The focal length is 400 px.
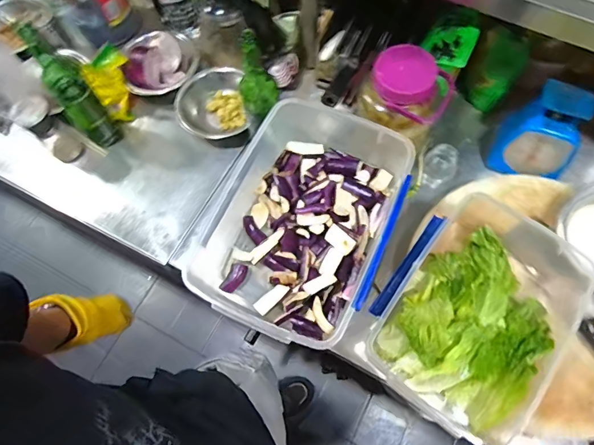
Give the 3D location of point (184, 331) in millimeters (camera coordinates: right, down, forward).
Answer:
(-405, 396, 1454)

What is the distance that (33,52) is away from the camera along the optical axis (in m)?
0.843

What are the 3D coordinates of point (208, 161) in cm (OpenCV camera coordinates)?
(-17.4, -12.0, 78.9)

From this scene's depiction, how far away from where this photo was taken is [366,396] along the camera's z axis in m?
1.339

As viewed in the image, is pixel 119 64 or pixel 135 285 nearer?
pixel 119 64

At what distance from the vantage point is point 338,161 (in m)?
0.610

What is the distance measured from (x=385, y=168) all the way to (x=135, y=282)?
1.180 meters

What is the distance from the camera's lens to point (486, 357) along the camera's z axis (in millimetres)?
551

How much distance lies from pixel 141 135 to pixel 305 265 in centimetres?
47.7

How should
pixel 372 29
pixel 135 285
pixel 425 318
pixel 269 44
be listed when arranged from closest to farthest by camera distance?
pixel 425 318 < pixel 372 29 < pixel 269 44 < pixel 135 285

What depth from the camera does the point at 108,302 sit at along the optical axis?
0.677 m

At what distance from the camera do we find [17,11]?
0.917 m

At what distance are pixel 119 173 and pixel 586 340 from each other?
87.0cm

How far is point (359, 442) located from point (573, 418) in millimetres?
892

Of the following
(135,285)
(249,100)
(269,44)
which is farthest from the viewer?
(135,285)

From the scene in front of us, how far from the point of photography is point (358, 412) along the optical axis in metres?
1.325

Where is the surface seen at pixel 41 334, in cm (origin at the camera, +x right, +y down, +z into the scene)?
(-35.8, 15.8, 56.8)

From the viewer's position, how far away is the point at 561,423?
0.553 m

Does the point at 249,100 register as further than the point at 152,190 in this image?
No

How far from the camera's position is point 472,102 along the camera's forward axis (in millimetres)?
816

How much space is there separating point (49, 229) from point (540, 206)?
1.646 meters

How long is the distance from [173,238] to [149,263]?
2.680 ft

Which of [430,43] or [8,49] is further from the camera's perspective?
[8,49]
